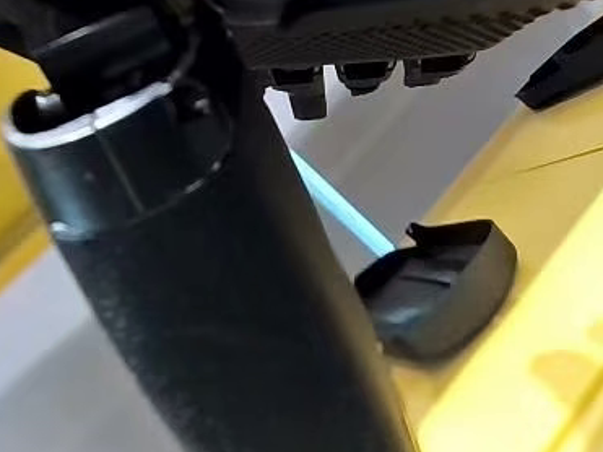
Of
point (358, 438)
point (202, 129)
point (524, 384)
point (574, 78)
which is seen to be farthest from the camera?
point (574, 78)

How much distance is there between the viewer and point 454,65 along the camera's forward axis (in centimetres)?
9.0

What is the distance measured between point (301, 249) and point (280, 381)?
0.059 feet

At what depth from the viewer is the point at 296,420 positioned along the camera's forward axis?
71mm

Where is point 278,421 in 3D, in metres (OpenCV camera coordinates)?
(-0.003, 0.027, 0.070)

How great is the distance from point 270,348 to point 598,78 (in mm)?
611

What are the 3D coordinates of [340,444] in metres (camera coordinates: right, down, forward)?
(0.006, 0.032, 0.076)

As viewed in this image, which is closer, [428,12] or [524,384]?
[428,12]

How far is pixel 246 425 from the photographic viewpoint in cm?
7.0

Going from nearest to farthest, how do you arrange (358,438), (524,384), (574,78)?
(358,438) → (524,384) → (574,78)

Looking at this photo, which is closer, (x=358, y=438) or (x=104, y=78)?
(x=104, y=78)

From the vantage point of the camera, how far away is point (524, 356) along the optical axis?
316mm

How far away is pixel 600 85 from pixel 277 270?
60.8 centimetres

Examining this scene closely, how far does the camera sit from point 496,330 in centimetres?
35.9

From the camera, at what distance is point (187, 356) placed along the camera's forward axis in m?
0.06

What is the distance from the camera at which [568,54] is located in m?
0.56

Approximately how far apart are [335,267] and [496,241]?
0.34 metres

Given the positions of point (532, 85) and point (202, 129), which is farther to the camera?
point (532, 85)

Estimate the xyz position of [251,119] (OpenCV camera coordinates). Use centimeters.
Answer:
(-0.6, -1.3, 5.8)

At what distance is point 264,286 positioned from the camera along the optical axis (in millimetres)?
62

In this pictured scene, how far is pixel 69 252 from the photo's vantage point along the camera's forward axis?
2.33 inches
